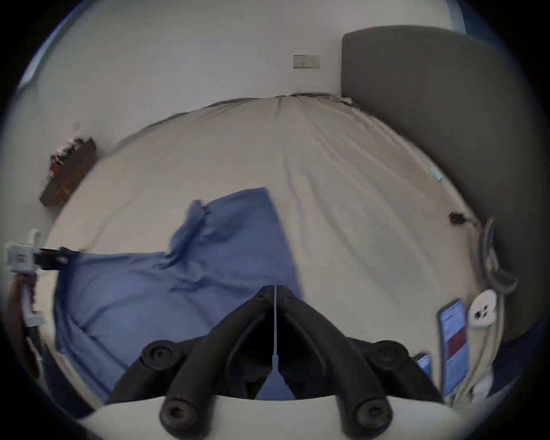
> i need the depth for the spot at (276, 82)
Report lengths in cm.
83.6
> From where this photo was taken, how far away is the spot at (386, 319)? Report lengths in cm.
15.8
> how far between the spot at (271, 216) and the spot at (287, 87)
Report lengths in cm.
108.3
